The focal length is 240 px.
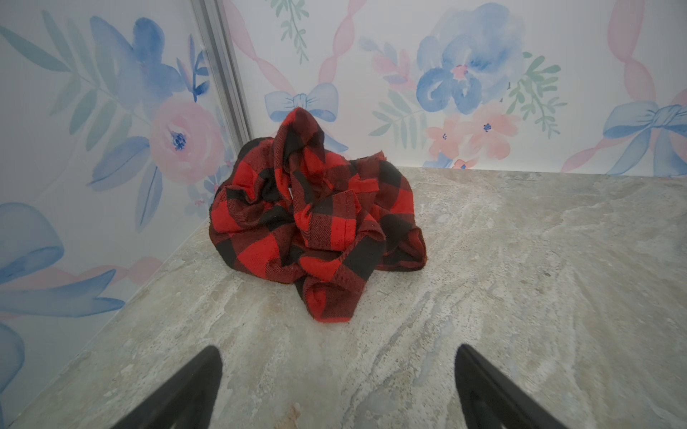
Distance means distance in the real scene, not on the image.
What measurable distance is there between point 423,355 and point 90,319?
0.339 metres

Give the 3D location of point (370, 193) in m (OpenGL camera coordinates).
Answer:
(0.034, 0.024, -0.261)

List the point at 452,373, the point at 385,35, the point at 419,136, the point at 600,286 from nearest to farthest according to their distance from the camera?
the point at 452,373, the point at 600,286, the point at 385,35, the point at 419,136

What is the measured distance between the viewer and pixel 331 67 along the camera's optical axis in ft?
1.341

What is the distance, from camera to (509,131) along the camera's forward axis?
0.411m

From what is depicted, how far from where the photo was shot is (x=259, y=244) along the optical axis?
9.34 inches

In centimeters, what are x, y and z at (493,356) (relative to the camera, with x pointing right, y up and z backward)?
(11.9, -10.1, -18.5)

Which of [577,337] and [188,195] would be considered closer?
[577,337]

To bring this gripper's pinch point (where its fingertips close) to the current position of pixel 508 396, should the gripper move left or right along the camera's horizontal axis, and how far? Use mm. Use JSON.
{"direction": "right", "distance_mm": 48}

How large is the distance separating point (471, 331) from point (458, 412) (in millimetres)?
61

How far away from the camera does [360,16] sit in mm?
365

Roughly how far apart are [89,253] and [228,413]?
22.6 cm

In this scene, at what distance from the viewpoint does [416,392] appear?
0.171 metres

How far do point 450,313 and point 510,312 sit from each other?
0.053 m

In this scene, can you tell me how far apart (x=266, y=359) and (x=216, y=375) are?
118 mm

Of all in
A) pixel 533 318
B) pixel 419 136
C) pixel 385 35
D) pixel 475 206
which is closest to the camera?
pixel 533 318

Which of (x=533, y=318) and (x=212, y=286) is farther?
(x=212, y=286)

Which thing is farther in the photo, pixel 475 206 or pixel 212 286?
pixel 475 206

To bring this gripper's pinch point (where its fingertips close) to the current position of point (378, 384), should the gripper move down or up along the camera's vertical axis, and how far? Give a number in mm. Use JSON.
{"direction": "down", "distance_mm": 64}

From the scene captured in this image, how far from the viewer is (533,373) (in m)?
0.175

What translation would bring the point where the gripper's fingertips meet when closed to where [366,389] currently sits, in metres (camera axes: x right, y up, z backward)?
(0.020, -0.066, -0.080)

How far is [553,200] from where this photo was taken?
0.339m

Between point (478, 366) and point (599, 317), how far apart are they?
0.718ft

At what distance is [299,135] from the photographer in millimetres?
237

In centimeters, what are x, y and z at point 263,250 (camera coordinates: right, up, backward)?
(-7.3, -3.0, -23.4)

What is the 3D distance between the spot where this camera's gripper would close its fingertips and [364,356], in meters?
0.112

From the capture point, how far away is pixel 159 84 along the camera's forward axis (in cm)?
32.2
